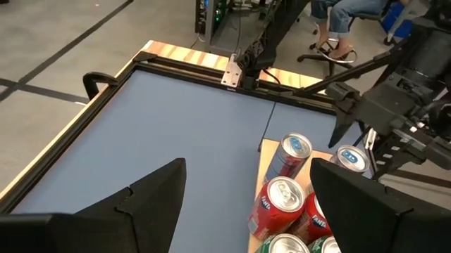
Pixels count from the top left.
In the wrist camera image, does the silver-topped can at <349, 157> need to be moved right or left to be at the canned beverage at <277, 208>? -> left
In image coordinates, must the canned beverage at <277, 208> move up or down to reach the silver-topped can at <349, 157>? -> up
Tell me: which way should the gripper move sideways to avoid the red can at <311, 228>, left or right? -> left
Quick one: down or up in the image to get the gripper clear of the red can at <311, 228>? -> up
